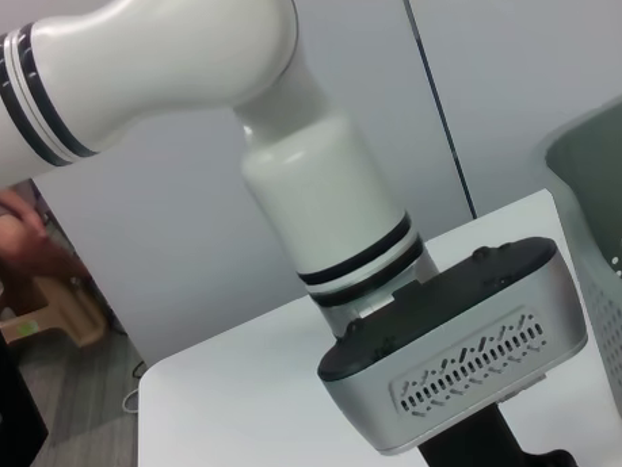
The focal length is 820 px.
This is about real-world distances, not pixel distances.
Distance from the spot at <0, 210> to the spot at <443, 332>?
2.161 m.

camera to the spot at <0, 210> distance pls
2.296 m.

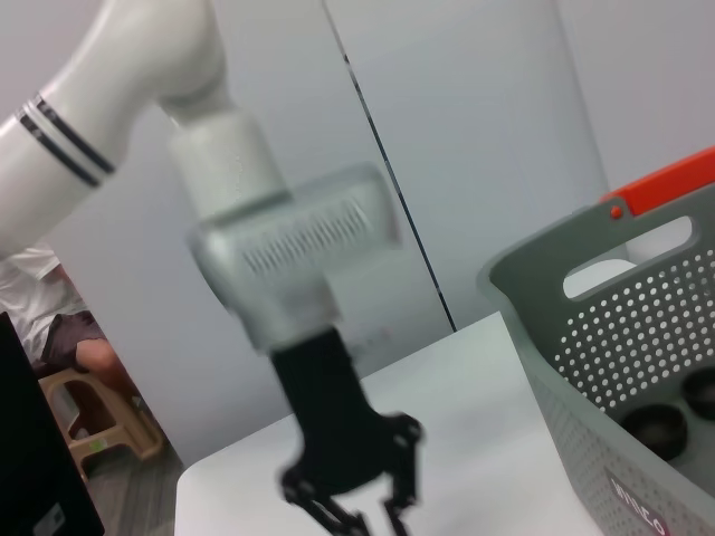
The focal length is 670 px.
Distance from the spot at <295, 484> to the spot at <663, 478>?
0.226 m.

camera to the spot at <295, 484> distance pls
0.433 m.

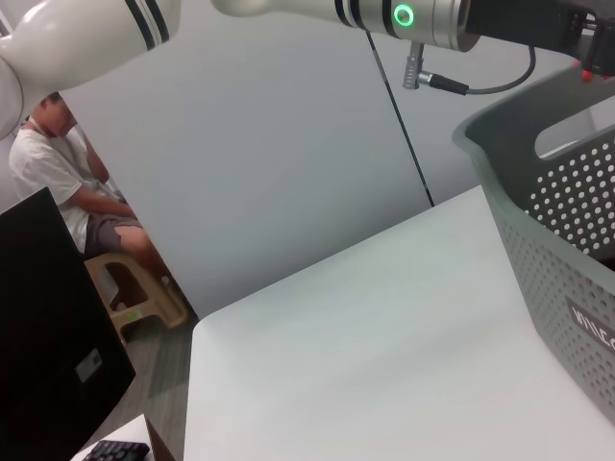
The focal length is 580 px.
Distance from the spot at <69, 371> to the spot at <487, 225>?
0.605 m.

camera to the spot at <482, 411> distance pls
0.447 m.

